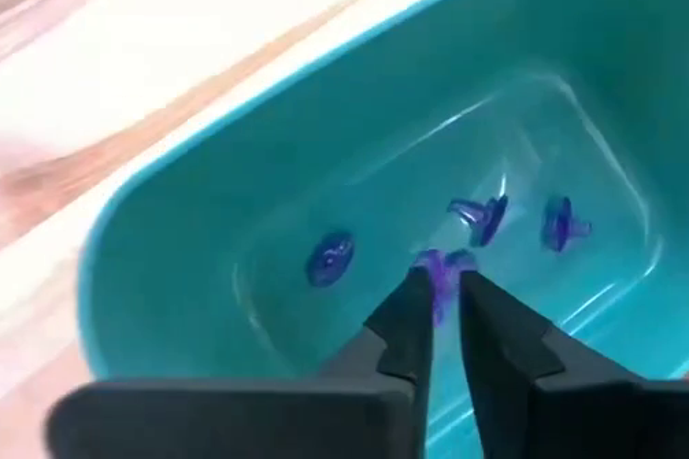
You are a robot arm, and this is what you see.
Compute the lateral displacement of the tiny purple trinket @ (x=563, y=226) from the center of the fingertips.
[1] 0.057 m to the left [2] 0.057 m to the right
2
Tell me the sideways offset of the small purple trinket @ (x=329, y=261) relative to the end effector.
[1] 0.042 m to the left [2] 0.042 m to the right
1
How far ahead of your fingertips is the tiny purple trinket @ (x=563, y=226), counting only the way the gripper faces?
[1] 0.134 m [2] 0.210 m [3] 0.085 m [4] 0.054 m
3
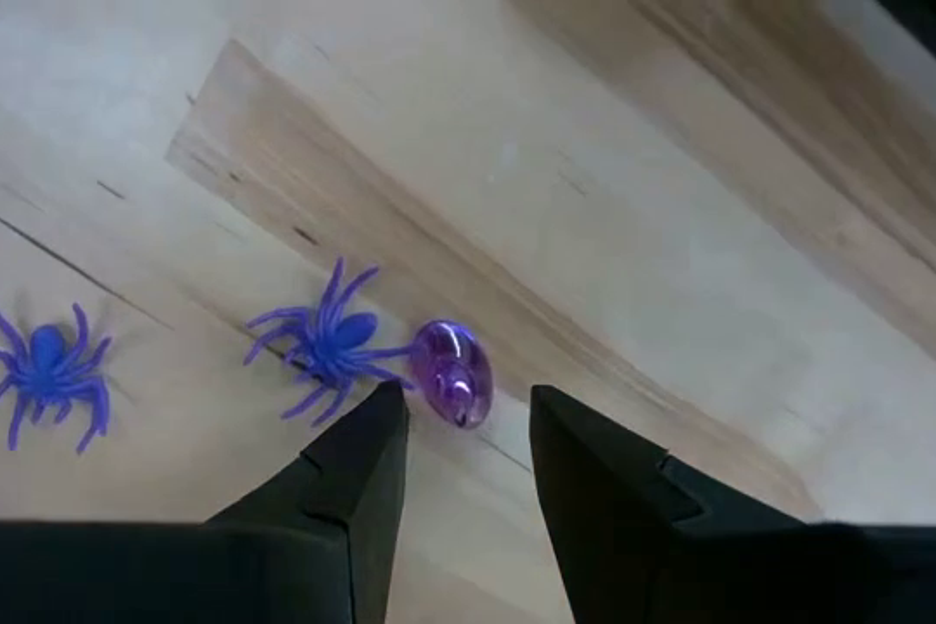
Compute the lateral displacement of the purple Halloween decoration @ (x=51, y=378) from the center of the fingertips.
[1] 0.085 m to the right [2] 0.085 m to the left
2
Tell me the sideways offset of the tiny purple trinket relative to the end effector.
0.005 m to the left
